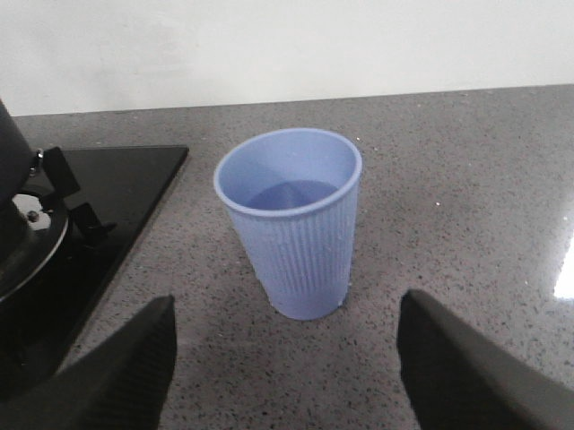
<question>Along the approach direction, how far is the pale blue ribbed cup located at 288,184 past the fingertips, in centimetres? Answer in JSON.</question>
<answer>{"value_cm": 17.9}</answer>
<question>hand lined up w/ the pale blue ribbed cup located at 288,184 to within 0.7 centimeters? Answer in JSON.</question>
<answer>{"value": false}</answer>
